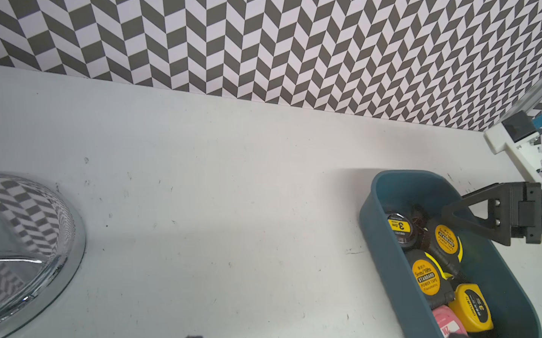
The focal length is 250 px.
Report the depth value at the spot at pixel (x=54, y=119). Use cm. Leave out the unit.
36
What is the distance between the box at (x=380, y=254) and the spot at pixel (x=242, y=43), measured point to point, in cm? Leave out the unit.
36
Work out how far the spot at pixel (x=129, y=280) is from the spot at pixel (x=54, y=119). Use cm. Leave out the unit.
23
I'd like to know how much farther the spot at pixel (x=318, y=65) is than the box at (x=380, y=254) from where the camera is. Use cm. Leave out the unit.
19
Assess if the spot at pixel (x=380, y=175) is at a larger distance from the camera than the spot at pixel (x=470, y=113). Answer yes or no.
no
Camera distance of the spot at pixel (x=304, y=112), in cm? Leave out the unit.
53
